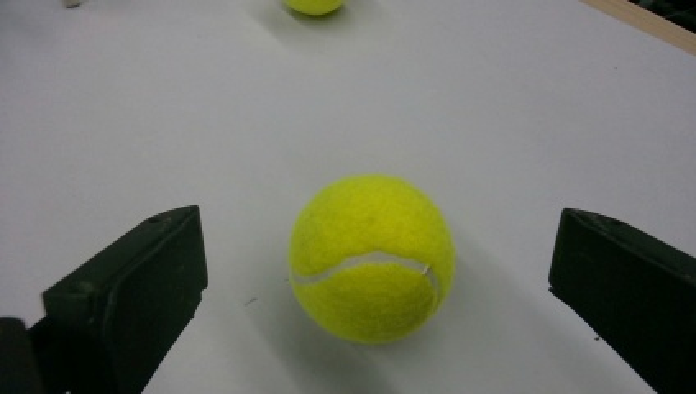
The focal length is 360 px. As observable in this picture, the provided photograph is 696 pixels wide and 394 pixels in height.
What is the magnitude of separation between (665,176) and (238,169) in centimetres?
26.1

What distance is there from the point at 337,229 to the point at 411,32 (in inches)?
8.75

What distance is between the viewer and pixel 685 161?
22.8cm

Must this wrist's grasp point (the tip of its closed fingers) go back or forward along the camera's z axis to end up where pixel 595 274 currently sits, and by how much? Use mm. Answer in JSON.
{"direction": "back", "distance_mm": 34}

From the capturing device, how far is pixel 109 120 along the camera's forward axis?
21.5 centimetres

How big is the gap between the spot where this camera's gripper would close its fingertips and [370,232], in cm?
0.7

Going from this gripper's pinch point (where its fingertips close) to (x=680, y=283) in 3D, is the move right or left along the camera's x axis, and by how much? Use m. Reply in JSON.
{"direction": "right", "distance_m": 0.049}

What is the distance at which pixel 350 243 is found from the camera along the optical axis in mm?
116

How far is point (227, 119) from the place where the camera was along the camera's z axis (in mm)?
222

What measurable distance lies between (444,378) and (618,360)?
8.3 cm

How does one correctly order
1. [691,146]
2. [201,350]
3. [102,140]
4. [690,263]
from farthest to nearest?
[691,146] → [102,140] → [201,350] → [690,263]

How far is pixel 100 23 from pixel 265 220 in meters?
0.212

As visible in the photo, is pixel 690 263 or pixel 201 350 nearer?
pixel 690 263

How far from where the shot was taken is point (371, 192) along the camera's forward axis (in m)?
0.124

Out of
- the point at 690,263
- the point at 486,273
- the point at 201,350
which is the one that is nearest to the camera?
the point at 690,263

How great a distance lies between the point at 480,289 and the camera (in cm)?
17.6

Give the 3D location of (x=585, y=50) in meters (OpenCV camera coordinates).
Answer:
(0.191, -0.117, 0.284)

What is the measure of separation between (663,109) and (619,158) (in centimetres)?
7.0

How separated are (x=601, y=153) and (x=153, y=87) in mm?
293

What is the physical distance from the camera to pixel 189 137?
21.3 centimetres

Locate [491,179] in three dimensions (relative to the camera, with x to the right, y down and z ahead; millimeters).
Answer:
(85, -10, 211)

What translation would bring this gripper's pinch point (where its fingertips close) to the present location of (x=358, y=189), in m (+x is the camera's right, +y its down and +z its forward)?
(-0.005, -0.009, 0.014)

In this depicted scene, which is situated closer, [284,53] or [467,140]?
[467,140]

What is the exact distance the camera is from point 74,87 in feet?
0.745

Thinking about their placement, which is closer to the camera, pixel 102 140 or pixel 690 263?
pixel 690 263

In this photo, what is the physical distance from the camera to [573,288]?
3.32 inches

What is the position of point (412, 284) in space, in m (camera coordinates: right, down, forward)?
(0.021, 0.029, 0.116)
